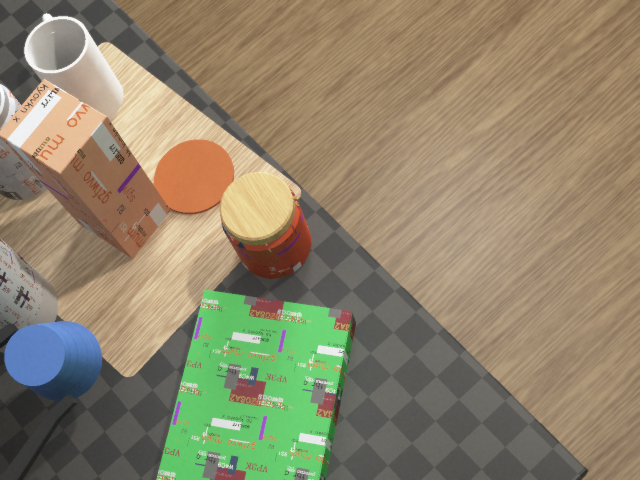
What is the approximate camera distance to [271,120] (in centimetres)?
215.8

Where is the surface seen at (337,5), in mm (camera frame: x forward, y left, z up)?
(2248, -39, 526)

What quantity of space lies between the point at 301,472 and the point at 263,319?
0.149 meters

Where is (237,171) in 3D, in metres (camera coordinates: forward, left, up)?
(1.051, 0.087, 0.072)

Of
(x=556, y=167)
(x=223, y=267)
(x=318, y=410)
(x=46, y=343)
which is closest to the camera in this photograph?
(x=46, y=343)

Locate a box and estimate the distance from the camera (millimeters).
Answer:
(86, 167), 876 millimeters

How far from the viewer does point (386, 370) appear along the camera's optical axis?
94.7cm

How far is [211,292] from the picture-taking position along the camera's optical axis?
0.965 metres

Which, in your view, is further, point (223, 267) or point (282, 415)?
point (223, 267)

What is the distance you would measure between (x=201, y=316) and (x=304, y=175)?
3.808ft

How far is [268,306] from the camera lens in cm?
95.1

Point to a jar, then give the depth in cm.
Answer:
(265, 225), 91.1 cm

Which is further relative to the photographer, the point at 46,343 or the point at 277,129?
the point at 277,129

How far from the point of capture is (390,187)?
6.748ft

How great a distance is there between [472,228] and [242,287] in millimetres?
1069

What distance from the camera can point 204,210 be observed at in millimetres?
1036

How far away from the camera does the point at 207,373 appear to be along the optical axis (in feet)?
3.064

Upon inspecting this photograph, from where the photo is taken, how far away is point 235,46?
7.365ft

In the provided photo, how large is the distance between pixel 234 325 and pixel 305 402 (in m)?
0.103
